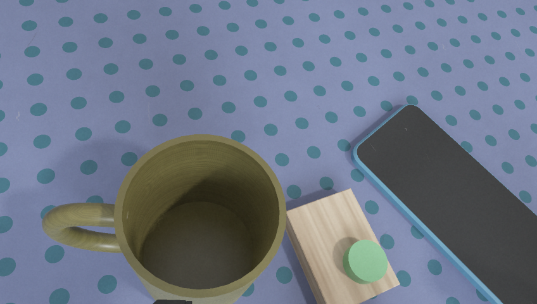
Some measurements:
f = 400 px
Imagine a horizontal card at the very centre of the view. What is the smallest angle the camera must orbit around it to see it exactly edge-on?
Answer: approximately 61°
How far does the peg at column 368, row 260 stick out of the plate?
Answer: approximately 0.4 inches
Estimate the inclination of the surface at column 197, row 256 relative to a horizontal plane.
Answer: approximately 0°
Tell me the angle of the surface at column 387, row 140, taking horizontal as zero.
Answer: approximately 0°
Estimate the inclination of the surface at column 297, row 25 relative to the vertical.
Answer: approximately 90°
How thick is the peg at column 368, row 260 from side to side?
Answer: approximately 0.9 inches
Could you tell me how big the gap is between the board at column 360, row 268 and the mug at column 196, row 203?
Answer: approximately 0.8 inches
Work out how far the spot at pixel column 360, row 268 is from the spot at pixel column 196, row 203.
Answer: approximately 4.1 inches
